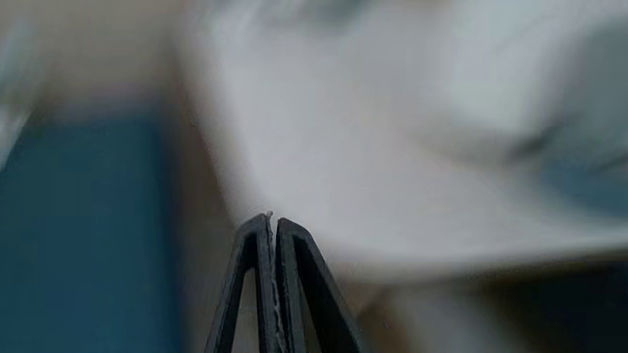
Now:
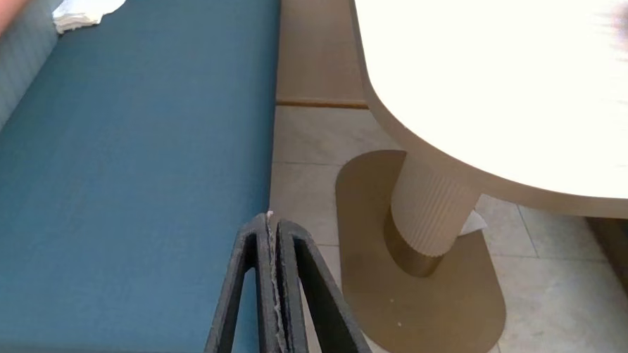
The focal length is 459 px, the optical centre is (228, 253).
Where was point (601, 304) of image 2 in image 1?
[502, 336]
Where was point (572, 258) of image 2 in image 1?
[469, 300]
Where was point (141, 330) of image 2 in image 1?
out of view
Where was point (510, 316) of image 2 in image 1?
out of view
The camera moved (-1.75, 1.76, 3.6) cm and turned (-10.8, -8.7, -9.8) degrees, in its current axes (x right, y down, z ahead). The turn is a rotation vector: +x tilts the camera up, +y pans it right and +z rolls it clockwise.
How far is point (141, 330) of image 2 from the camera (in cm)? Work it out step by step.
In image 1: out of view, so can't triangulate
Estimated depth ~ 54.9 cm
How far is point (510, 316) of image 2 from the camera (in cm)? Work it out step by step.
In image 1: out of view, so can't triangulate
Estimated depth ~ 109.9 cm
